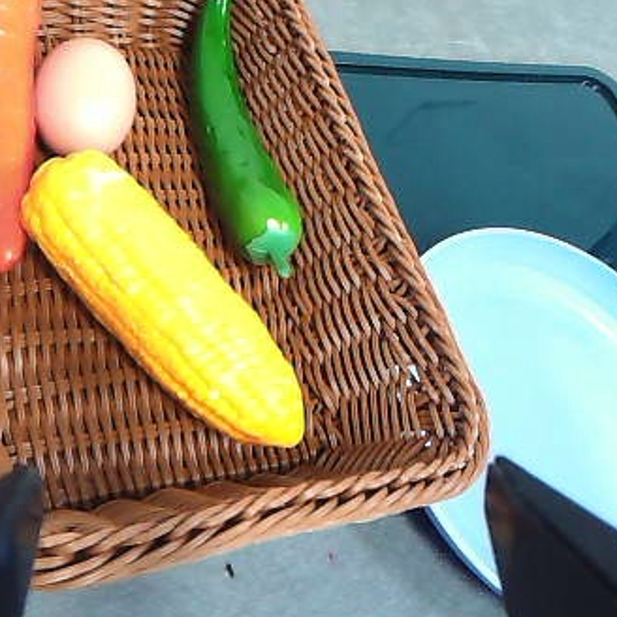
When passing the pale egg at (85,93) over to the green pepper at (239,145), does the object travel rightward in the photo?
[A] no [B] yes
B
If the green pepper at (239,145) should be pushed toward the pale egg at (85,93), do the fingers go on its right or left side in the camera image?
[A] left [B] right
B
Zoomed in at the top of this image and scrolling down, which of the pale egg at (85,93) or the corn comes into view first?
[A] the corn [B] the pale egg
B
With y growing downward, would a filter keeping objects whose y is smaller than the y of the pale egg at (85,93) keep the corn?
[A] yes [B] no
B
